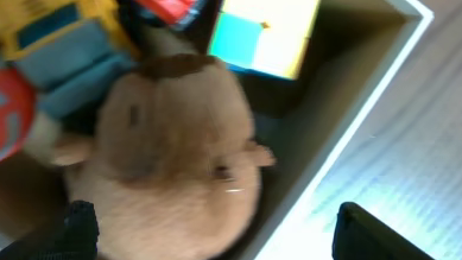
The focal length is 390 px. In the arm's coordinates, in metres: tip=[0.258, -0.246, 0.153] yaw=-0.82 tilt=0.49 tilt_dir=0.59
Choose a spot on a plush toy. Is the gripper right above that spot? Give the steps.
Plush toy: pixel (165, 176)
Going straight down, the gripper lands at: (192, 171)
Error right in the picture ≈ -0.011 m
Error up in the picture ≈ -0.002 m
Picture right, in the arm's axes = (cos(yaw), sin(yaw)) = (cos(-0.82), sin(-0.82)) = (0.682, -0.731)
Picture up, in the arm's axes = (-sin(yaw), cos(yaw)) = (0.731, 0.682)
Move = error right * picture right + error up * picture up = -0.011 * (0.682, -0.731) + (-0.002) * (0.731, 0.682) = (-0.009, 0.007) m
Goal = tip + move = (0.258, -0.246) + (-0.009, 0.007) = (0.249, -0.239) m
Length of the move = sqrt((-0.009)^2 + 0.007^2) = 0.011 m
Lined up (within 0.02 m)? 0.011 < 0.02, so yes
